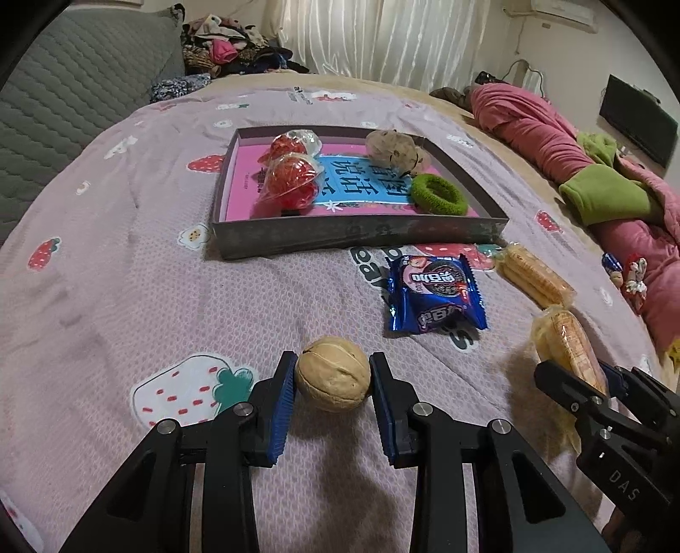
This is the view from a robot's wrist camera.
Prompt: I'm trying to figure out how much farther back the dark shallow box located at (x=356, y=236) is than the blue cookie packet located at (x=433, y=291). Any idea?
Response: 5.0 cm

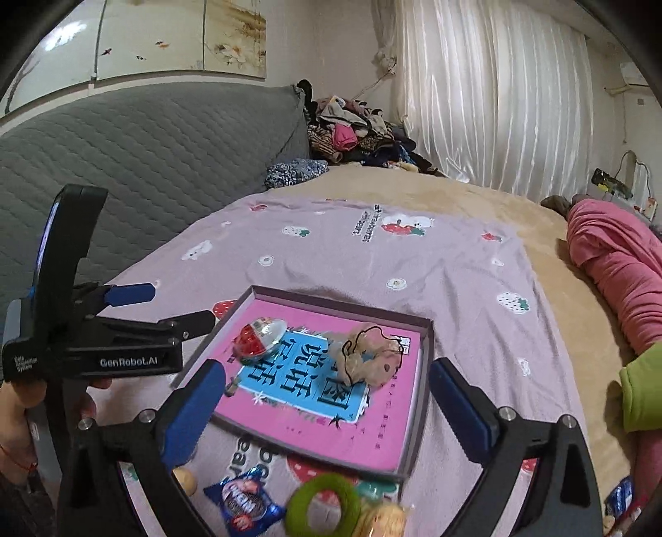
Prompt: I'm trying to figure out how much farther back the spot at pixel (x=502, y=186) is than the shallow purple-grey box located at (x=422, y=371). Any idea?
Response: 157.5 cm

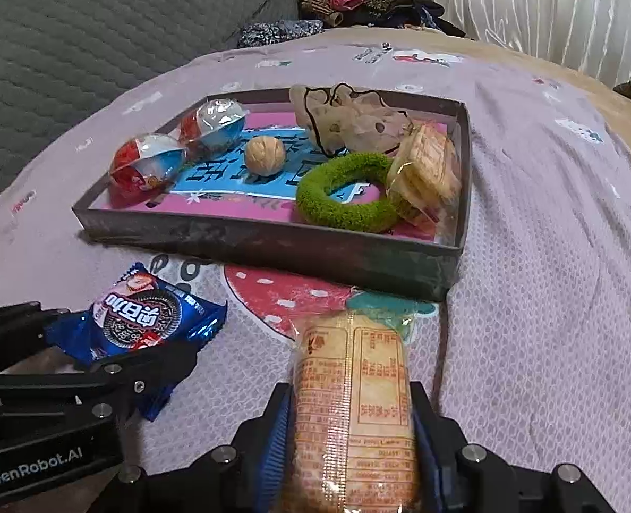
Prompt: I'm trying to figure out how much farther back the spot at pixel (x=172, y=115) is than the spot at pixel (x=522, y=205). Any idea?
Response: 22.7 cm

